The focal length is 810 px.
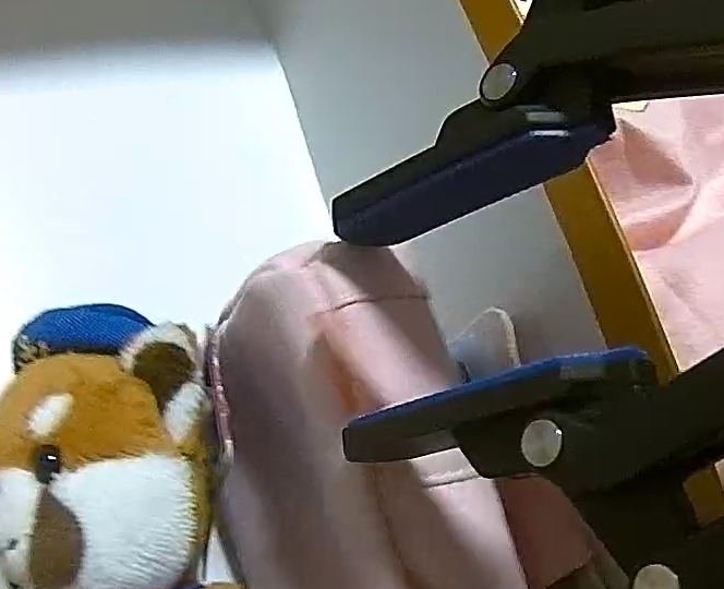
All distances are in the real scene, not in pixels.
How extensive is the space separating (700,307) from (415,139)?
10.1 centimetres

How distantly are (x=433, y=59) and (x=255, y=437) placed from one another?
5.02 inches

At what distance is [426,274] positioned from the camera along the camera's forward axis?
0.252m

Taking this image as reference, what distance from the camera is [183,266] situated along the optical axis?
252mm

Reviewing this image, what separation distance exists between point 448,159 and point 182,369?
7.6 cm

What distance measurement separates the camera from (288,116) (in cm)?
30.0

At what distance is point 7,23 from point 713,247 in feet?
0.857

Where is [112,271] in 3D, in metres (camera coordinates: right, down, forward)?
(-0.076, -0.009, 0.242)

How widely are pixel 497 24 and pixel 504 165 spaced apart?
0.280 feet

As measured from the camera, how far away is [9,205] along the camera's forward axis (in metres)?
0.239

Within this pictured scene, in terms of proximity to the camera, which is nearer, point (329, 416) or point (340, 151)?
point (329, 416)

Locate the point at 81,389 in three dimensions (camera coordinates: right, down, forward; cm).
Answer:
(-6.2, 1.8, 17.0)

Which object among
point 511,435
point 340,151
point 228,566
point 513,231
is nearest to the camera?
point 511,435

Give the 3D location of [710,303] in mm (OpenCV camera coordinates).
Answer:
(105, 0, 234)

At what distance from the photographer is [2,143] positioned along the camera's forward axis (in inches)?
9.75

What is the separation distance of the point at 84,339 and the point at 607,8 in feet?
0.435

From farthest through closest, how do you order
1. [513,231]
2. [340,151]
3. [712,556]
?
[340,151]
[513,231]
[712,556]

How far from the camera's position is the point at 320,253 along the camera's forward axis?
0.175 meters

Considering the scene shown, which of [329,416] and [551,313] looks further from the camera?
[551,313]

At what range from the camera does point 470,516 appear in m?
0.152

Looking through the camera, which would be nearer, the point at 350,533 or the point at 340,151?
the point at 350,533

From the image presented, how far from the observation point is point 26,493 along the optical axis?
0.517ft

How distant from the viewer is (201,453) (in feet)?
0.575
